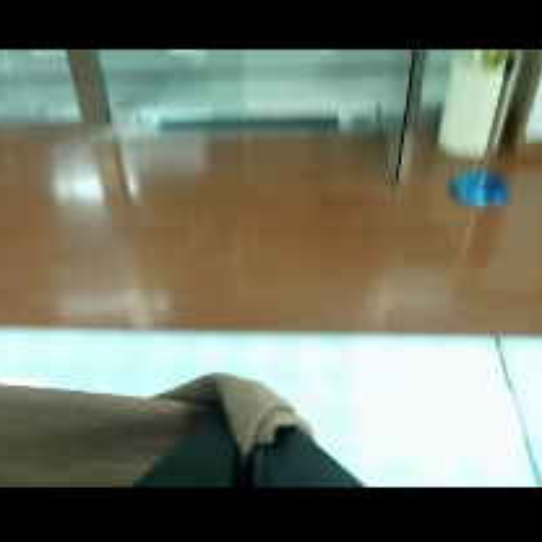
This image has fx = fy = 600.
I want to know how far the spot at pixel (376,243) is from the camera.
about 108.8 centimetres

Can you tell how far the spot at pixel (527,327) is from the camera?
about 93.0 centimetres

How far back from the lens is the spot at pixel (470,243)?
about 108.5 centimetres

Could you figure out which of the spot at pixel (439,452) and the spot at pixel (35,290) is farther away?
the spot at pixel (35,290)

Tell me the distance from the camera to the spot at pixel (402,259).
about 105.5 centimetres

From where this photo was taken, how far away is the spot at pixel (108,178)?
about 126.7 centimetres

